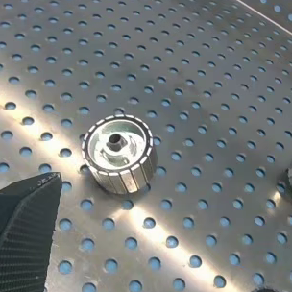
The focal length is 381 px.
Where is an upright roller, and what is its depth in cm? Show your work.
Location: (118, 154)
Edges: (116, 115), (120, 194)
Size in the image = sqrt((120 - 116)**2 + (194 - 115)**2) = 79 px
Actual size ~ 4.4 cm
Depth = focal length * actual size / size in the image = 381 * 4.4 / 79 = 21.2 cm
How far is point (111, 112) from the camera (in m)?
0.249
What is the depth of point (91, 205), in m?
0.208
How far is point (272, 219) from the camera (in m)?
0.230
